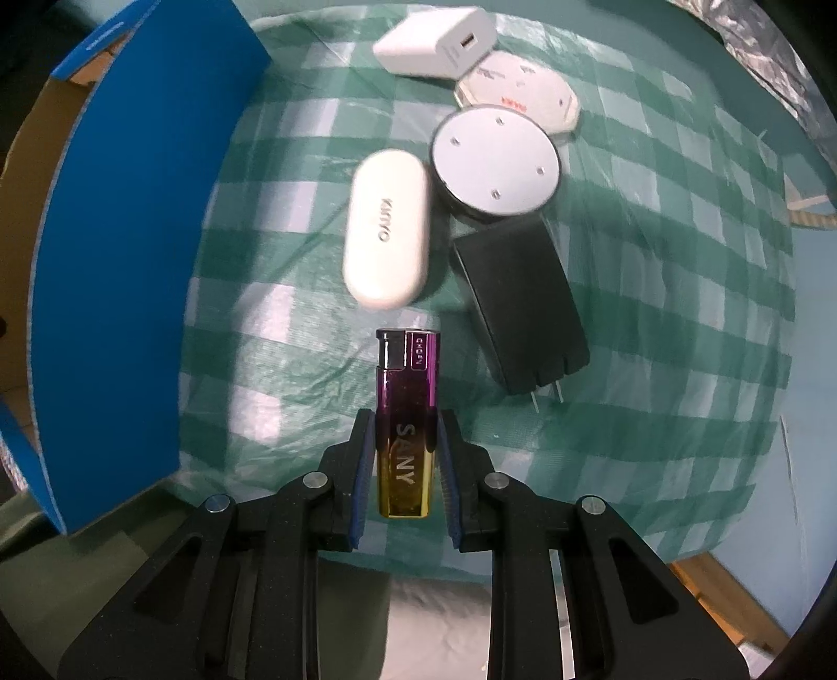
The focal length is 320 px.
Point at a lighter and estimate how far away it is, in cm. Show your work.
Pixel: (408, 364)
Edges: (375, 423), (436, 423)
Apparent span = 436 − 375 = 61 px
Real span ≈ 2.1 cm
Distance from the camera = focal length × real span ÷ apparent span = 320 × 2.1 ÷ 61 = 11.0 cm
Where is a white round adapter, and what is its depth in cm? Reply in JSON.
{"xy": [495, 163], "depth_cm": 12.1}
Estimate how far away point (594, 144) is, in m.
0.140
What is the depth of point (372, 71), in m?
0.149
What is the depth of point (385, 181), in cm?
12.8
